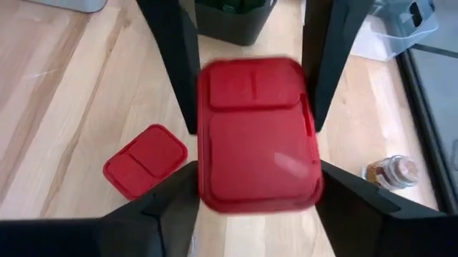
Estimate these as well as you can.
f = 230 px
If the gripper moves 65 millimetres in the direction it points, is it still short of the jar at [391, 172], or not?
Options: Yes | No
Yes
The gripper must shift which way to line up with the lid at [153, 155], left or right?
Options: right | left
left
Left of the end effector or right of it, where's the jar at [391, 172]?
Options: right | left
right
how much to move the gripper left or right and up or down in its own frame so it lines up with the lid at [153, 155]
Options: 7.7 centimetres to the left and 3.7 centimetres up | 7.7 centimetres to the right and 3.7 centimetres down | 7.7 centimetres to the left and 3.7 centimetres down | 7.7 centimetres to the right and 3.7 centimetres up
7.7 centimetres to the left and 3.7 centimetres down
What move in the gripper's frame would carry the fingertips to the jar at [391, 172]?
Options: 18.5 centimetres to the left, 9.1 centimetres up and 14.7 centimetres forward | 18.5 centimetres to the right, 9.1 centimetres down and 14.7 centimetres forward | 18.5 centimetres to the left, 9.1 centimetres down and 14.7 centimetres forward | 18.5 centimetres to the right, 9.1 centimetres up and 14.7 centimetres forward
18.5 centimetres to the right, 9.1 centimetres down and 14.7 centimetres forward
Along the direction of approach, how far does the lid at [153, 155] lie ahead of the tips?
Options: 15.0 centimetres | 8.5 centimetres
8.5 centimetres
